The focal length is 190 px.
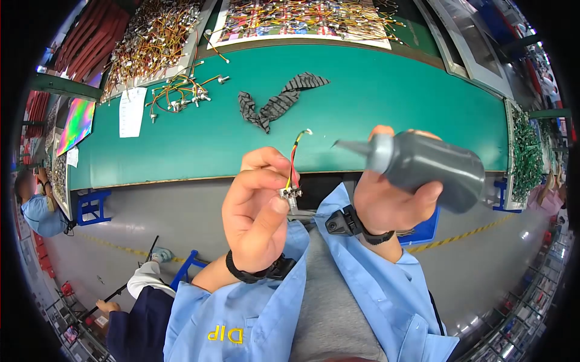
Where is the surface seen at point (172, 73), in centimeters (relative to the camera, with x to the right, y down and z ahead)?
(-30.5, -28.1, 31.3)

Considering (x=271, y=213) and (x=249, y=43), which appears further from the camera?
(x=249, y=43)

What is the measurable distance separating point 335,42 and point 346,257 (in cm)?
45.5

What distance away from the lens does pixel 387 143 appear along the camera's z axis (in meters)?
0.114

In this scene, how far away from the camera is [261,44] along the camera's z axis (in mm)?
331

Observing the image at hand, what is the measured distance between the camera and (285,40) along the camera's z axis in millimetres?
330

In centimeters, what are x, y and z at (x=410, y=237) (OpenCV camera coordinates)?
(61.7, 26.9, 84.8)

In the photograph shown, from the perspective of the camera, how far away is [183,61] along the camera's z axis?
31.4 cm

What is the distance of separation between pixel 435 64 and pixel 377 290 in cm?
60.2

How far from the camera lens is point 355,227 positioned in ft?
0.791

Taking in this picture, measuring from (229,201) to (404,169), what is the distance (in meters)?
0.151

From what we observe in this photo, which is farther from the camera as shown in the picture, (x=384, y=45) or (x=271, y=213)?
(x=384, y=45)

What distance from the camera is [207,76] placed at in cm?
33.9

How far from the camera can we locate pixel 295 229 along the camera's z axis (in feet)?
1.172

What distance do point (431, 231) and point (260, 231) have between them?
3.564ft

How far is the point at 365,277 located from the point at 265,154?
0.712 feet

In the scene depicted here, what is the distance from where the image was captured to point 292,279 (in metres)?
0.219

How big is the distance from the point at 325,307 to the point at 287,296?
0.186 feet

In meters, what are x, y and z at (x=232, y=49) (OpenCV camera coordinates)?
(-0.153, -0.328, 0.330)

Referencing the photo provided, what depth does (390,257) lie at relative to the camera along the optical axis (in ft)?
0.974
